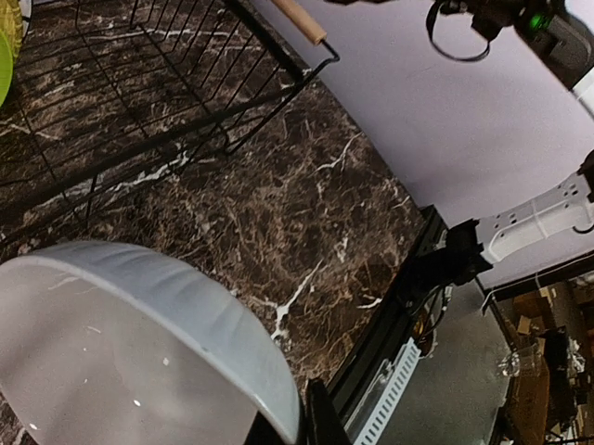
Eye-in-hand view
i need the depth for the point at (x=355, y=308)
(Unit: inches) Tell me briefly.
Estimated at 17.3 in.

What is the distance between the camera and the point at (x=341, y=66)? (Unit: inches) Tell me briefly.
I'd estimate 26.5 in.

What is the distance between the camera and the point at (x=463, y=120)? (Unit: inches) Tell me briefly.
Around 22.4 in.

